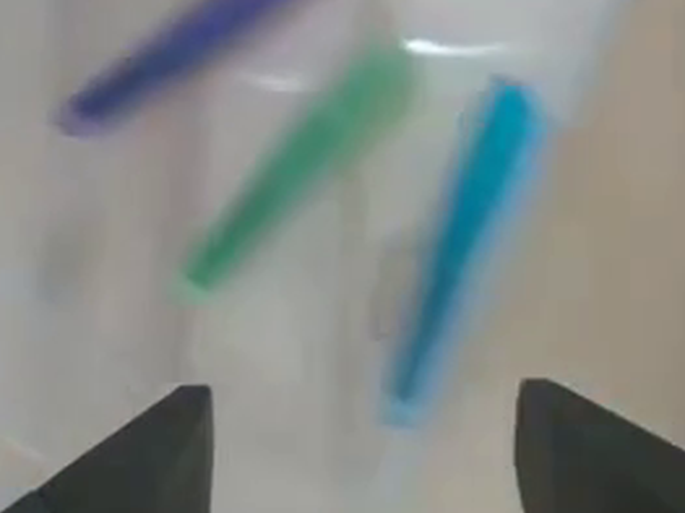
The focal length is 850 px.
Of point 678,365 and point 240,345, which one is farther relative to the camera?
point 240,345

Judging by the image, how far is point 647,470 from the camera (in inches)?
3.15

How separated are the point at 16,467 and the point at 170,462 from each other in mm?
203

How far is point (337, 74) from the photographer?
22.1cm

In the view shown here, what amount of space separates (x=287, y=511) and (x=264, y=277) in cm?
6.5

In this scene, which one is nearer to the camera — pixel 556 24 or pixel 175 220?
pixel 556 24

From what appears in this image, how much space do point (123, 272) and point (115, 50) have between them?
2.50 inches

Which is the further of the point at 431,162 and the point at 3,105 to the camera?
the point at 3,105

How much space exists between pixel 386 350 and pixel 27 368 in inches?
4.46

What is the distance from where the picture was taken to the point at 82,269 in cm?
24.6

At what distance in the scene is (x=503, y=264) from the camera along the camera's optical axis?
21.3 centimetres

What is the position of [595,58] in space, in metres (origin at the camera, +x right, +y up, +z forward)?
(0.060, 0.047, 0.205)

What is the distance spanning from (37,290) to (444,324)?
0.123 m

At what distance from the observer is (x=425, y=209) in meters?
0.217

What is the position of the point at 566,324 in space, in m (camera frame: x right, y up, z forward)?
(0.054, -0.017, 0.210)

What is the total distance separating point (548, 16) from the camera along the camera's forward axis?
207 millimetres

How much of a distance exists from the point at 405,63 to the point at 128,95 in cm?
7.8

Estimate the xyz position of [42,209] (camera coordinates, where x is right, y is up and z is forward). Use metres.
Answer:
(-0.090, 0.014, 0.248)

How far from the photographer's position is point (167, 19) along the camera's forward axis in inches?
9.19

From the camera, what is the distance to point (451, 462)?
0.219 metres

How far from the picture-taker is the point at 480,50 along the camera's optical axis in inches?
8.34
